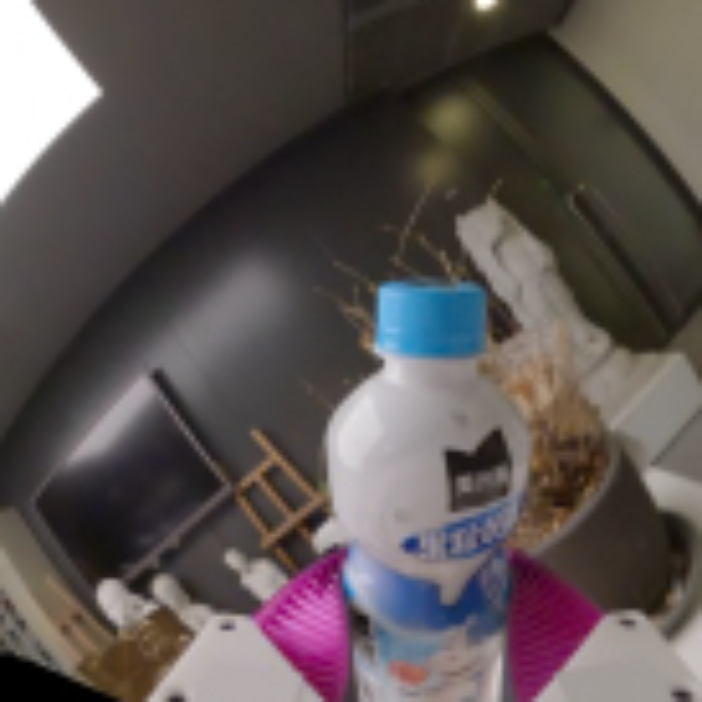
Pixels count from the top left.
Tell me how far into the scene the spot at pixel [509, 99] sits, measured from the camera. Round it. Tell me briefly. The z-distance from the camera to the spot at pixel [509, 99] is 291cm.
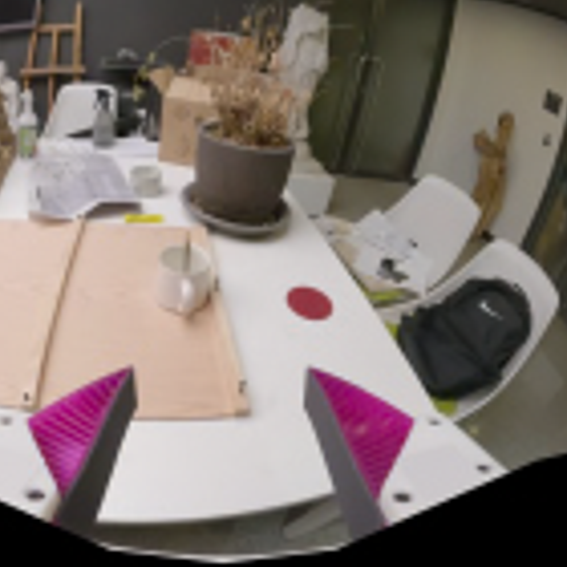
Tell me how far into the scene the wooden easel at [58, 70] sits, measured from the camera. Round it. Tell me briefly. The z-distance from the camera to the wooden easel at [58, 70] is 178cm.
